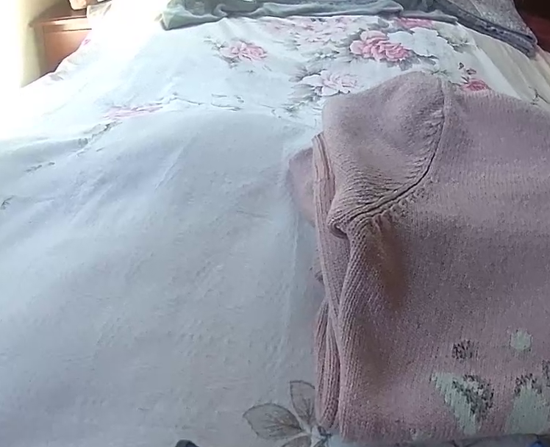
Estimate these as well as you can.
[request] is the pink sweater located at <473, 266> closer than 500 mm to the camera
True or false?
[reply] True.
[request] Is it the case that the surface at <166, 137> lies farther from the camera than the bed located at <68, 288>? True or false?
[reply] True.
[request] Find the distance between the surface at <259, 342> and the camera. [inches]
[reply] From the lens, the surface at <259, 342> is about 10.6 in away.
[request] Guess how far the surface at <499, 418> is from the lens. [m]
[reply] From the viewpoint of this photo, the surface at <499, 418> is 0.199 m away.
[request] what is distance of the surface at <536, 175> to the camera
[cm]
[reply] The surface at <536, 175> lies at roughly 27.2 cm from the camera.
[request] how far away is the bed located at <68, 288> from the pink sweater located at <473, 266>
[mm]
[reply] From the pink sweater located at <473, 266> to the bed located at <68, 288> it is 275 mm.
